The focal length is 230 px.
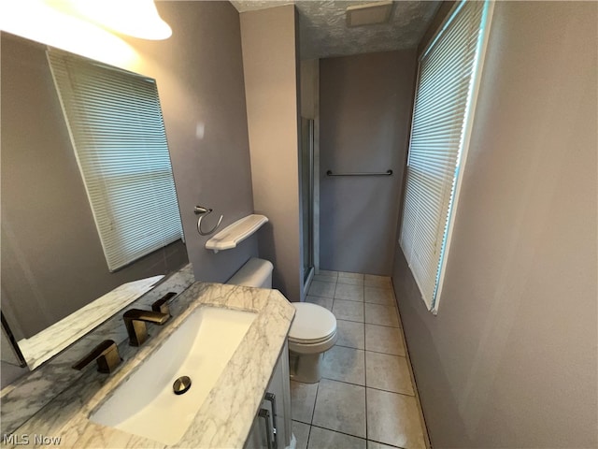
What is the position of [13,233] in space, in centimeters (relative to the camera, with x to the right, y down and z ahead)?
(-67, 2, 54)

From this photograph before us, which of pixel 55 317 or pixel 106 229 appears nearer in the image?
pixel 55 317

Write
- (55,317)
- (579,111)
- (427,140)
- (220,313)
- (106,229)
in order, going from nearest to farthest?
1. (579,111)
2. (55,317)
3. (106,229)
4. (220,313)
5. (427,140)

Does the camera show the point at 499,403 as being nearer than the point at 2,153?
No

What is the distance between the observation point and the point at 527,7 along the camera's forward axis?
25.1 inches

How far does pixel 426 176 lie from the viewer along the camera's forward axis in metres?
1.45

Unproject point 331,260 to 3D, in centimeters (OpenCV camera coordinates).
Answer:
(39, 44, 283)

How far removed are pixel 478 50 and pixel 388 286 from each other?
7.32 ft

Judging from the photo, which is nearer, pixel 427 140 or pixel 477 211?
pixel 477 211

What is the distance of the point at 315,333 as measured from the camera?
4.75 feet

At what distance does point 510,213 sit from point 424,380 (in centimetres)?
115

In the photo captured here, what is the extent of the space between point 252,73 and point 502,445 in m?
2.05

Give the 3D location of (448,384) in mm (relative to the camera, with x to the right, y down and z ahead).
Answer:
(652, 701, 1021)

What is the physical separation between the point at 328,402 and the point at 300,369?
0.81 feet

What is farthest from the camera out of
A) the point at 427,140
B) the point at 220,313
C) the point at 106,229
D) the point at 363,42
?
the point at 363,42

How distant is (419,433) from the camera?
1.29 metres

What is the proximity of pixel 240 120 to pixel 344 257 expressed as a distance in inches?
74.1

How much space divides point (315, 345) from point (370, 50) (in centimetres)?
241

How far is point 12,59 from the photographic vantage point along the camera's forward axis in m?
0.54

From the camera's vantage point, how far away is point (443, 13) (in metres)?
1.36

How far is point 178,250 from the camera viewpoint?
1048 mm

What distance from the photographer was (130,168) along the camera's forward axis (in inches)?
32.6

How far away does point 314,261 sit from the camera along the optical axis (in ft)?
9.32
